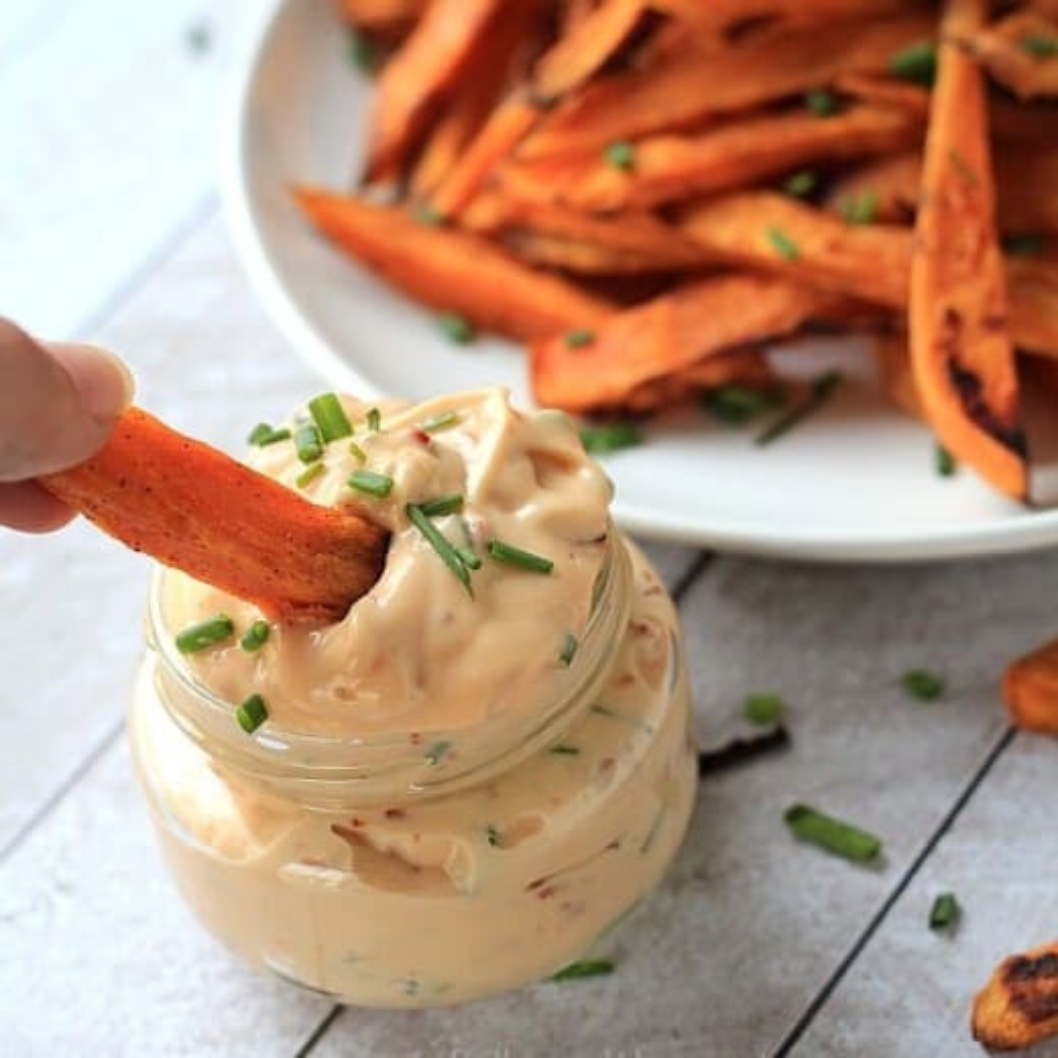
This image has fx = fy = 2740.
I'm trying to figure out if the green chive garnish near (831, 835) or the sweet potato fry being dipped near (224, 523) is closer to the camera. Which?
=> The sweet potato fry being dipped.
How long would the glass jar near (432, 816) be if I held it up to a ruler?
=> 67 mm.
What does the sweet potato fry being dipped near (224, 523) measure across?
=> 13 mm.
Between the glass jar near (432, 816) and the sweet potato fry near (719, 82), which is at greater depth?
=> The sweet potato fry.
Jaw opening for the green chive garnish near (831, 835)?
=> 4 mm.
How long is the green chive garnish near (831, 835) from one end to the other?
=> 14 mm.
